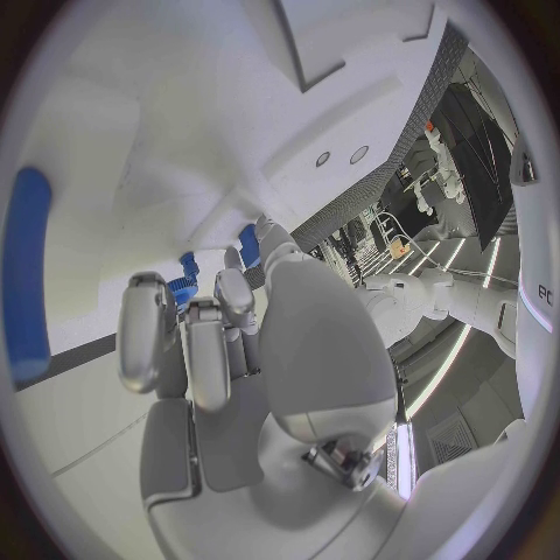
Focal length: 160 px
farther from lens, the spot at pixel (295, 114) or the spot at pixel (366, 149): The spot at pixel (366, 149).
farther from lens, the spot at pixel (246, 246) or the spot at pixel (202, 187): The spot at pixel (246, 246).
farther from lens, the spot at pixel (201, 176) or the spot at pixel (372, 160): The spot at pixel (372, 160).
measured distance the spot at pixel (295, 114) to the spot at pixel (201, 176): 5.7 cm.
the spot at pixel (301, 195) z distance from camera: 14.8 cm.
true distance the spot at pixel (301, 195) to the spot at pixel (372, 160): 11.1 cm.
